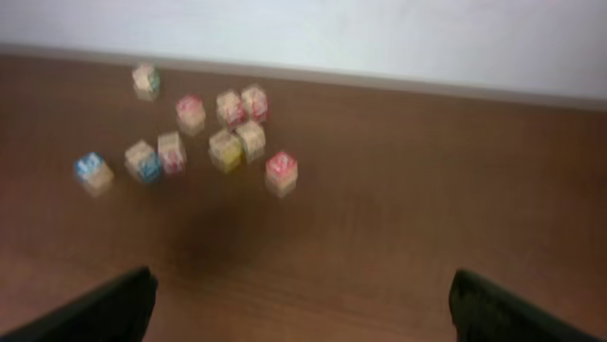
**At what distance from the camera does point (x=245, y=218) appear, in centimeters?**
38.3 cm

**Based on this photo, what's the distance between point (x=288, y=311) and point (x=510, y=123), in centimeters?**
43.0 cm

**At what distance from the camera does point (x=510, y=123) appear, in centimeters?**
47.1 cm

**How much more remote from the camera is point (x=469, y=204) than point (x=408, y=311), in centimeters?**
7.5 cm

**camera distance: point (x=423, y=219) less than point (x=288, y=311)?**
No

**Need depth of point (x=593, y=249) from the camera. In centimeters, please.**
34.2 cm

**What is the distance between point (x=245, y=218) and point (x=423, y=219), measured point to point, in centimeters?**
21.8 cm

